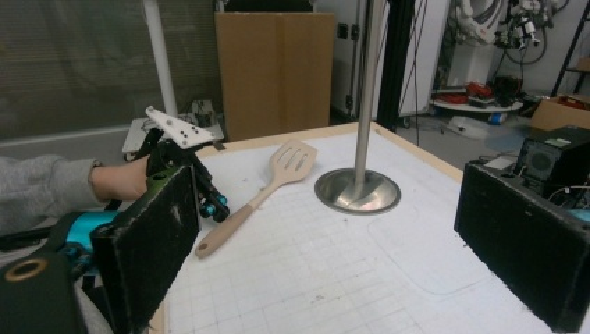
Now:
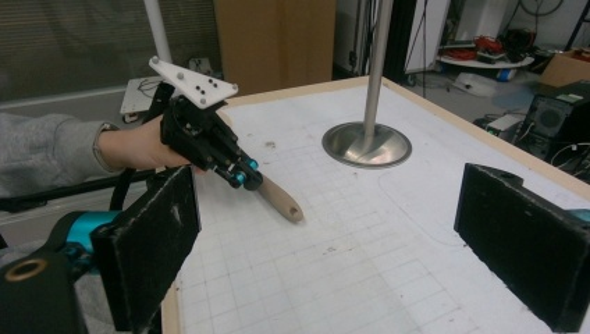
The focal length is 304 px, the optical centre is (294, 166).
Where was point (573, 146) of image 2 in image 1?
[566, 189]
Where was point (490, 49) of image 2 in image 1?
[480, 94]
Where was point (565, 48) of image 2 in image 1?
[551, 94]
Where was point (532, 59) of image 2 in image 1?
[521, 103]
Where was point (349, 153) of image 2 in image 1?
[341, 199]
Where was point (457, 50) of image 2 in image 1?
[449, 95]
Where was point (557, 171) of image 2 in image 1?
hidden
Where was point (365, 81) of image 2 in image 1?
[358, 127]
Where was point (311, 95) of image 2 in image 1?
[305, 140]
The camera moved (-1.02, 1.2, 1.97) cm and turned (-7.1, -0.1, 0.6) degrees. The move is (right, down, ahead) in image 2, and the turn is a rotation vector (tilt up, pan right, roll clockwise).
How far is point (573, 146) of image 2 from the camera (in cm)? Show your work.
Same point in image 1: (566, 189)
Lens distortion: small
With the camera's turn undone = (566, 189) rotated by (7.1, 0.1, -0.6) degrees = (567, 148)
Shift in x = 567 - 573 = -6 px, too small to triangulate
Estimated depth: about 146.3 cm
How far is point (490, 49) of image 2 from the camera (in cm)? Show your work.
Same point in image 1: (480, 94)
Lens distortion: small
With the camera's turn undone = (480, 94) rotated by (7.1, 0.1, -0.6) degrees = (487, 51)
Shift in x = 487 - 490 = -3 px, too small to triangulate
Estimated depth: about 287.3 cm
